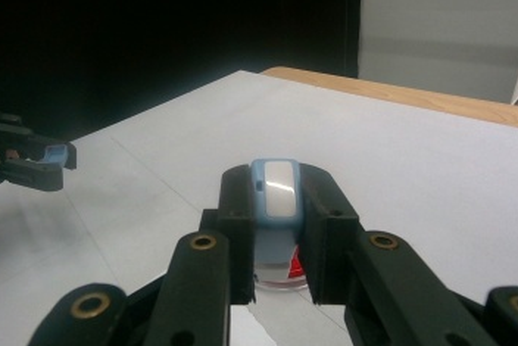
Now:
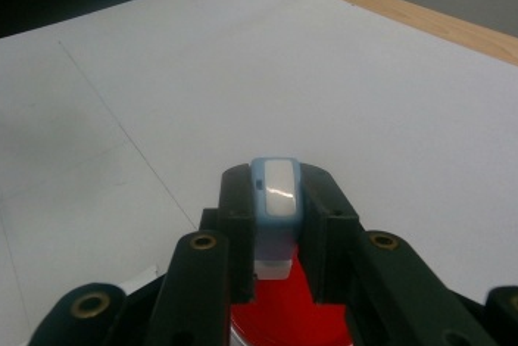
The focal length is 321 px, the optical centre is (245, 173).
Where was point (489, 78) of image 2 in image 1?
[411, 119]
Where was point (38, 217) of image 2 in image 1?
[117, 237]
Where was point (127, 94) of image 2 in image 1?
[165, 163]
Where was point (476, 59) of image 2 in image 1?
[403, 109]
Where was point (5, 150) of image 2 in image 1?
[87, 205]
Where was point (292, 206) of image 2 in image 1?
moved
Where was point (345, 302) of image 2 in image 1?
on the gripper
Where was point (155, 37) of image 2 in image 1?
[179, 126]
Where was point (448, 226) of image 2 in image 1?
[383, 205]
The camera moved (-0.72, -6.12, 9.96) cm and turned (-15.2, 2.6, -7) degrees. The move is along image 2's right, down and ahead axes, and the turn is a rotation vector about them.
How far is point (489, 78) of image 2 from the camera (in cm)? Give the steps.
Match in image 1: (411, 119)
Lens distortion: small
Without the rotation = (411, 119) rotated by (15.2, -2.6, 7) degrees = (415, 50)
Disparity in x = 415 - 489 = -74 px
Pixels from centre = 415 - 245 = 170 px
Depth = (focal length * move right - pixels from centre * move ahead) / disparity = (321 * (-0.72) - 170 * 9.96) / (-74) = (-231.12 - 1693.2) / (-74) = -1924.32 / (-74) = 26.0 cm
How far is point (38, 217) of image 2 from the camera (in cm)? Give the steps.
Match in image 1: (117, 237)
Lens distortion: small
Without the rotation = (117, 237) rotated by (15.2, -2.6, 7) degrees = (100, 135)
Disparity in y = 135 - 217 = -82 px
Pixels from centre = 135 - 173 = -38 px
Depth = (focal length * move down - pixels from centre * move ahead) / disparity = (321 * (-6.12) - (-38) * 9.96) / (-82) = (-1964.52 - (-378.48)) / (-82) = -1586.04 / (-82) = 19.3 cm
